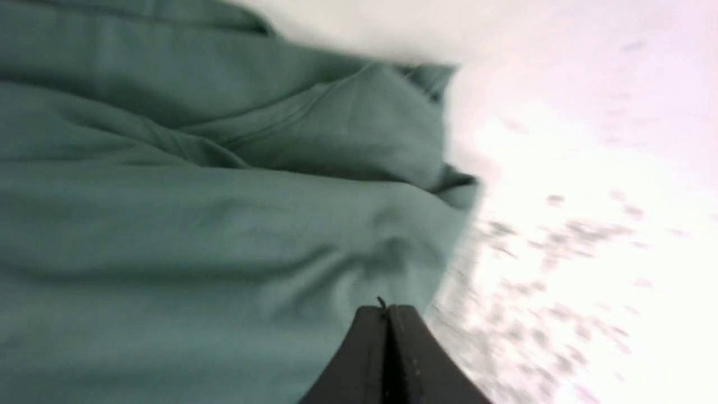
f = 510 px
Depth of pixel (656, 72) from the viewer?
234mm.
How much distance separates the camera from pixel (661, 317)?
237mm.
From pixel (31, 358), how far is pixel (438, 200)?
208mm.
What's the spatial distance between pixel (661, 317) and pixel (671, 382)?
31mm.
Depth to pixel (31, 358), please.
240mm.
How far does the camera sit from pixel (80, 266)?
245mm.
